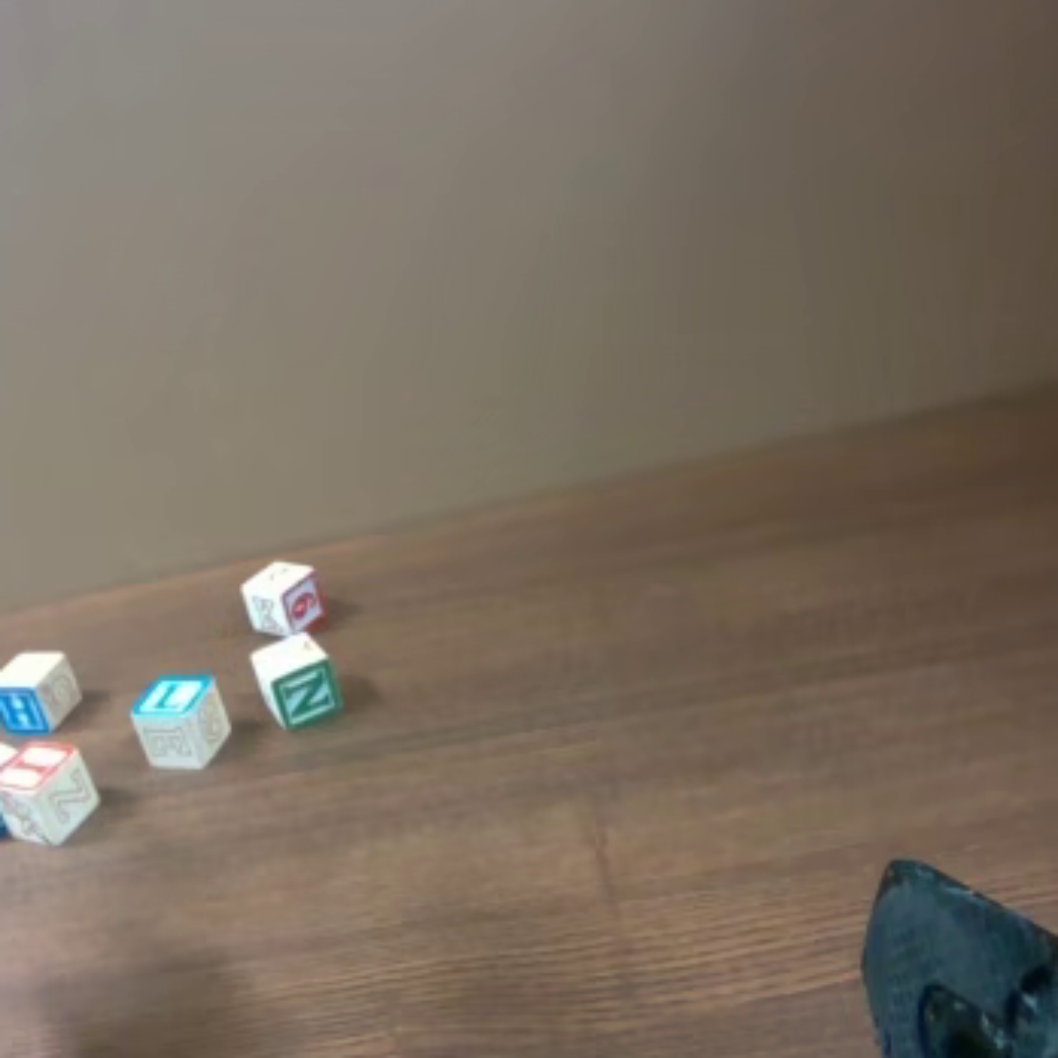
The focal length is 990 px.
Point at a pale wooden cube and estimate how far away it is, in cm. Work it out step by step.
Location: (41, 785)
Edge pixels: (21, 748), (66, 838)
Size in the image = √((66 − 21)² + (838 − 748)²) = 101 px
Physical size ≈ 4.4 cm
Distance from the camera = focal length × physical size / size in the image = 990 × 4.4 / 101 = 43.1 cm
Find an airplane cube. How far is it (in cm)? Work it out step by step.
Location: (180, 725)
Edge pixels: (166, 680), (195, 766)
Size in the image = √((195 − 166)² + (766 − 680)²) = 91 px
Physical size ≈ 4.1 cm
Distance from the camera = focal length × physical size / size in the image = 990 × 4.1 / 91 = 44.6 cm
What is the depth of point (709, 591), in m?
0.49
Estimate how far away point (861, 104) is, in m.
0.55
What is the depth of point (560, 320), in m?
0.60
